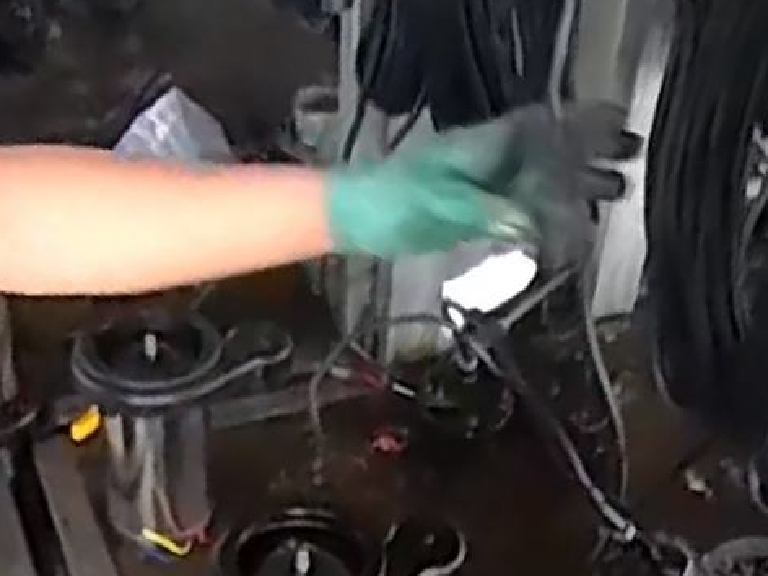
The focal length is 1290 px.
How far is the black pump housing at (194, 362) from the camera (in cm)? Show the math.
Opposite edges: (72, 379), (290, 337)
Physical size ≈ 17.8 cm
Apparent size = √((290 - 72)² + (379 - 337)²) = 222 px
Depth = focal length × physical size / apparent size = 1290 × 17.8 / 222 = 103.4 cm
